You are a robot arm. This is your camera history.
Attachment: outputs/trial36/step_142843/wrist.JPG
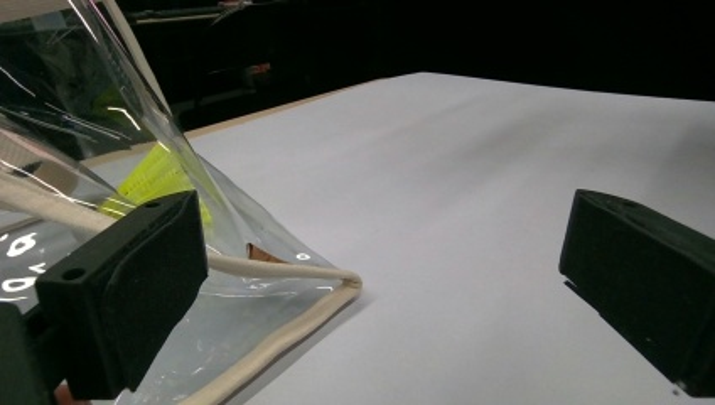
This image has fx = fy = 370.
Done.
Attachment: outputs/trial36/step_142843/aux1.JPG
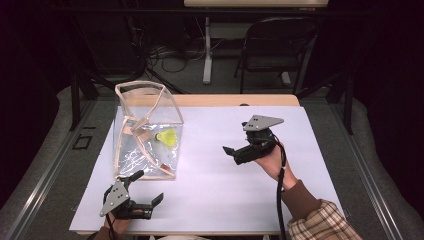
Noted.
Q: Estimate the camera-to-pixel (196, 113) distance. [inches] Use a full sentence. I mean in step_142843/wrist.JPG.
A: The estimated depth of pixel (196, 113) from the camera is 47.2 in.
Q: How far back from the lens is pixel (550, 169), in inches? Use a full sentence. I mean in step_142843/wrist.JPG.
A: Pixel (550, 169) has a depth from the camera of 13.0 in.
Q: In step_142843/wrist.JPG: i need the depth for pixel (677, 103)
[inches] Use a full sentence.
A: The camera sees pixel (677, 103) at a depth of 19.4 in.
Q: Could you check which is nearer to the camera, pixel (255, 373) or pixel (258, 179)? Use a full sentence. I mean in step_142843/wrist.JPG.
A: Between pixel (258, 179) and pixel (255, 373), the nearer to the camera turns out to be pixel (255, 373).
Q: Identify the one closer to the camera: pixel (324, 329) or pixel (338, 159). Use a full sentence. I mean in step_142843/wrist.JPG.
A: Measured from the camera, the closer of pixel (324, 329) and pixel (338, 159) is pixel (324, 329).
